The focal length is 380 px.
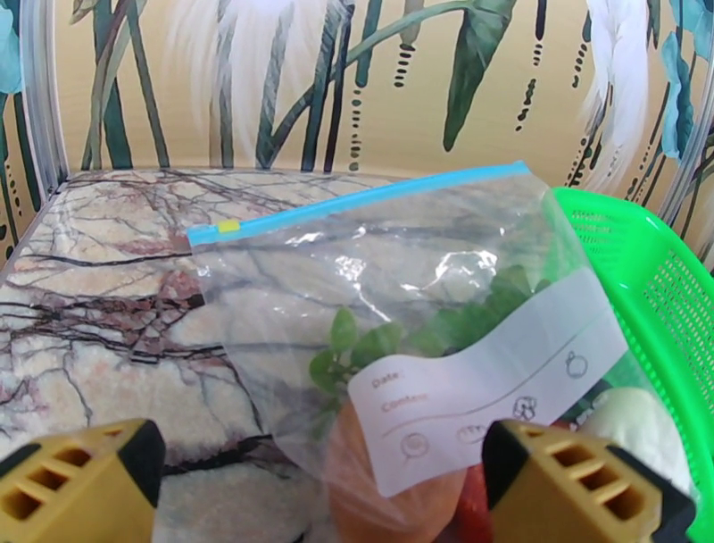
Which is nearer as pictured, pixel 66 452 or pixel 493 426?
pixel 66 452

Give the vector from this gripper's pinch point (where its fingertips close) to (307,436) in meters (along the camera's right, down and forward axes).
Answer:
(-0.016, 0.048, 0.106)

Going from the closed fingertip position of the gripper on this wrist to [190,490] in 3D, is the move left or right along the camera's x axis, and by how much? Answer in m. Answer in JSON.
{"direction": "left", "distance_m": 0.079}

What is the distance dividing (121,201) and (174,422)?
0.286 m

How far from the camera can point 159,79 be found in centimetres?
35.5

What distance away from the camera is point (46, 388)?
0.645 feet

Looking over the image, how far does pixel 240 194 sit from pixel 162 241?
0.102 meters

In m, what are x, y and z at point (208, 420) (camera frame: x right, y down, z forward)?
(-0.073, 0.092, 0.201)

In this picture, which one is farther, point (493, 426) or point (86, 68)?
point (86, 68)

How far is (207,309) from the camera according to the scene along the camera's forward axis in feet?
0.876

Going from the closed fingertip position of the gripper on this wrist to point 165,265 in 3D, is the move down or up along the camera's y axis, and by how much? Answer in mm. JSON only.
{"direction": "up", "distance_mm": 48}

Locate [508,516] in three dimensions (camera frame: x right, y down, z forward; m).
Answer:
(0.047, 0.066, 0.072)

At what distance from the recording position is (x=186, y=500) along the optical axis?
15.9cm

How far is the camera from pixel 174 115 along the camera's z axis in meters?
0.386

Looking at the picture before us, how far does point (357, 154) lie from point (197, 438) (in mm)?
362

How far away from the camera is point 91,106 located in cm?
35.6

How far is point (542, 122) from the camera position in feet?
1.396

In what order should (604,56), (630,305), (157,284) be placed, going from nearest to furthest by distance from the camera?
(630,305), (157,284), (604,56)

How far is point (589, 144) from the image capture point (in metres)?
0.453

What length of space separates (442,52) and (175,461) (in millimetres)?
451

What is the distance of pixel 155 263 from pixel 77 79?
278 millimetres

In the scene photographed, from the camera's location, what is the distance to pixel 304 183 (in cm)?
41.6

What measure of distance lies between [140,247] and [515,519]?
352mm

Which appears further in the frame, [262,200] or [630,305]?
[262,200]

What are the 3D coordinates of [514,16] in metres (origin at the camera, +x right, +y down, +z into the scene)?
(0.223, -0.302, 0.331)

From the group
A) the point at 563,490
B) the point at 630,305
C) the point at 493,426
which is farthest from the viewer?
the point at 630,305

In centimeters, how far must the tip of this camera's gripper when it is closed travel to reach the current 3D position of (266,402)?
13.3
